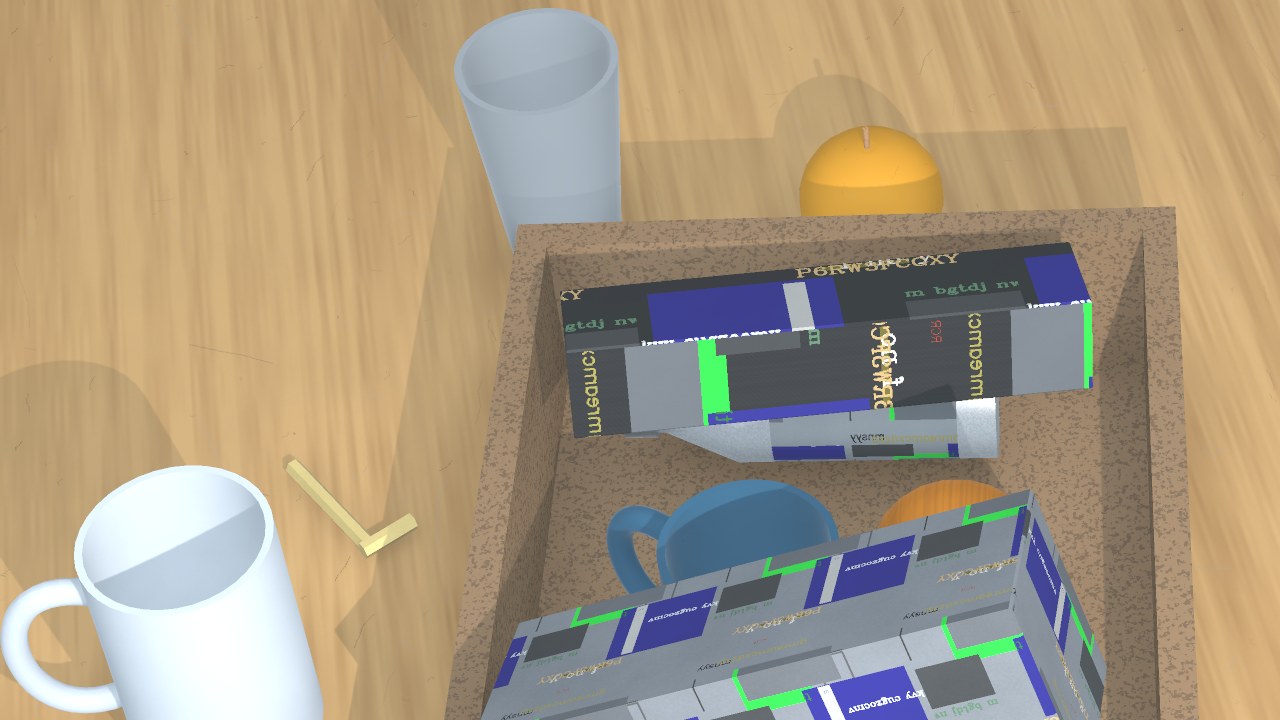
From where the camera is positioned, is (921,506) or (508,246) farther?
(508,246)

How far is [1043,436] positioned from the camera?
1365 millimetres

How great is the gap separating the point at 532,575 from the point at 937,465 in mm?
169

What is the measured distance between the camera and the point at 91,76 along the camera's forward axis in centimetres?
159.5

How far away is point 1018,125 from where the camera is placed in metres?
1.501

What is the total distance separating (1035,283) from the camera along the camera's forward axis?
4.241ft

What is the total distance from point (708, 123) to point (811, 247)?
0.592 feet

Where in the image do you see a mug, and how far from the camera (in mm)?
(174, 565), 1296 mm

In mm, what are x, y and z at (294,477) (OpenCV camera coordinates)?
(-140, 47, 1393)

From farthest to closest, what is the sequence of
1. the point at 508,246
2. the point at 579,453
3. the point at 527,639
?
the point at 508,246 > the point at 579,453 > the point at 527,639

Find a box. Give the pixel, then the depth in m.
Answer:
[827, 339], 1.279 m

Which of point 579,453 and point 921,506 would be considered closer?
point 921,506

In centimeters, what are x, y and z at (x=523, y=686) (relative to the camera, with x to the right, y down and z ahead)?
(-3.9, 11.0, 116.3)

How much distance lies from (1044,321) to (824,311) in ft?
0.268

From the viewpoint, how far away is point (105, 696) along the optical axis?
4.231 feet

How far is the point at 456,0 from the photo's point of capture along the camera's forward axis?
1605 millimetres

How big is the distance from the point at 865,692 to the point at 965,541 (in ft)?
0.205

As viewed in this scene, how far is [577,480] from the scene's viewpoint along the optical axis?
1376mm

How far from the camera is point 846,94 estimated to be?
60.16 inches
